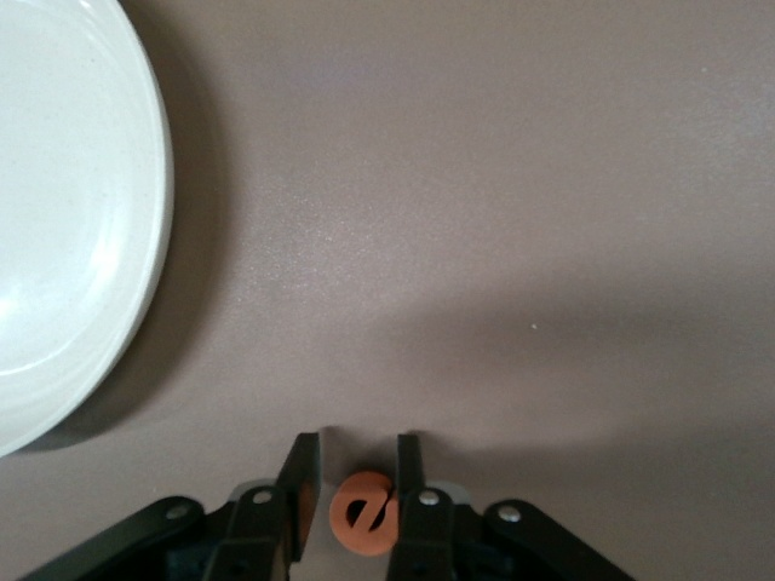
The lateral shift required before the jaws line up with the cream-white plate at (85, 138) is 10 cm left.
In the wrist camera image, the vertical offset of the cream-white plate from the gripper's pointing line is 12 cm up.
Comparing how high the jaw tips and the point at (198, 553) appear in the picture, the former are higher.
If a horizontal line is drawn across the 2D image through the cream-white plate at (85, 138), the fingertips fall below it.
